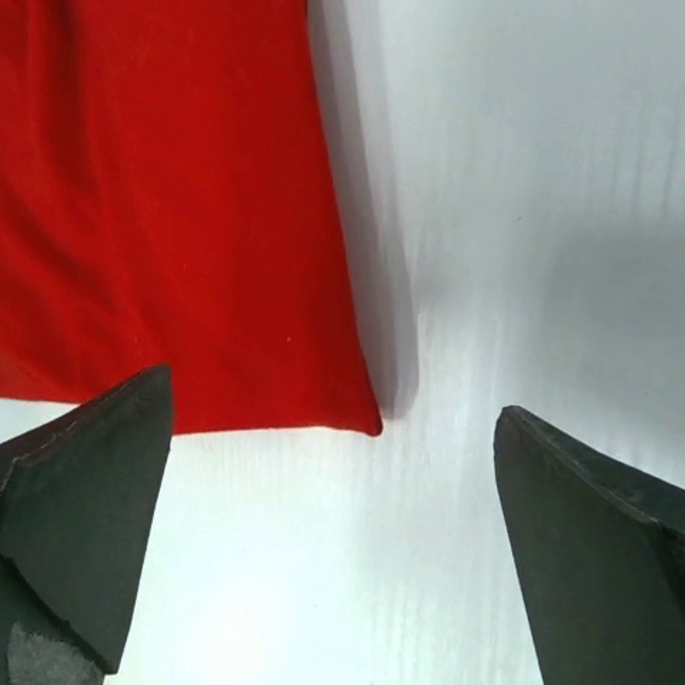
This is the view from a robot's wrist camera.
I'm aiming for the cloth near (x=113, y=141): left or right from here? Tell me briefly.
Left.
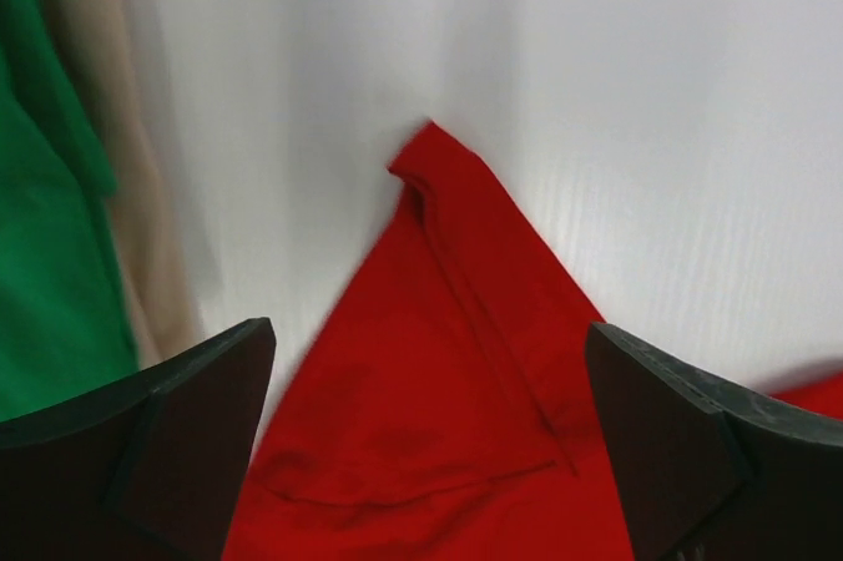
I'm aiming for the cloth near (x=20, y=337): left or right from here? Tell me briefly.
Left.
